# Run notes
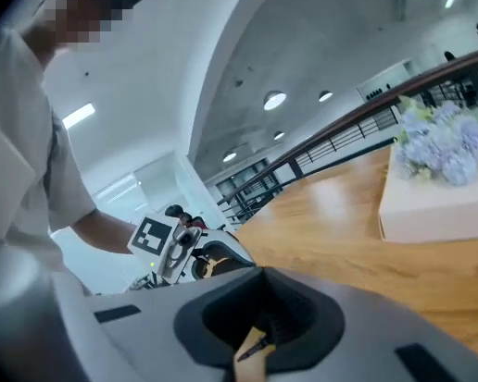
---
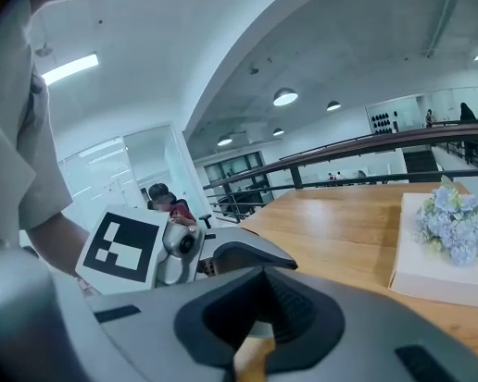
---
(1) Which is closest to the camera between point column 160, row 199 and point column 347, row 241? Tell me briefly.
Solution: Point column 347, row 241, I think.
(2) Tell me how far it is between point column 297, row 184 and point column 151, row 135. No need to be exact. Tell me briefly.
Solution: roughly 2.9 m
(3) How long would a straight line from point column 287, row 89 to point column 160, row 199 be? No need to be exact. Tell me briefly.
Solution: Estimated: 2.8 m.
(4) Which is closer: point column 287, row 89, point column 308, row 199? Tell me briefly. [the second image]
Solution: Looks like point column 308, row 199.
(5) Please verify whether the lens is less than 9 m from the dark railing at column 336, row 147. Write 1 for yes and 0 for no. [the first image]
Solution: 1
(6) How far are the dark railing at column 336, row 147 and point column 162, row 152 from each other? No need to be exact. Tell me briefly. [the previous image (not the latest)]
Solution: roughly 5.9 m
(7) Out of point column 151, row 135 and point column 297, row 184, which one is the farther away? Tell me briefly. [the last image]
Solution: That's point column 151, row 135.
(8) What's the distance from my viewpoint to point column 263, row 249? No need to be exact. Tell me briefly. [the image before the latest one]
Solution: 0.4 m.
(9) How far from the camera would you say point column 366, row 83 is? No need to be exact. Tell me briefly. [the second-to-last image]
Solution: The camera is 3.1 m from point column 366, row 83.
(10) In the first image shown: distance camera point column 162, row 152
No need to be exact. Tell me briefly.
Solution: Point column 162, row 152 sits about 2.7 m away.
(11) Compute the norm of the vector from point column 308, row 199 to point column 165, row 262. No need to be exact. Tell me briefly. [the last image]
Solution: Somewhere around 0.7 m.
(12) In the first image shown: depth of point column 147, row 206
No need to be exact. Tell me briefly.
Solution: That's 2.5 m.
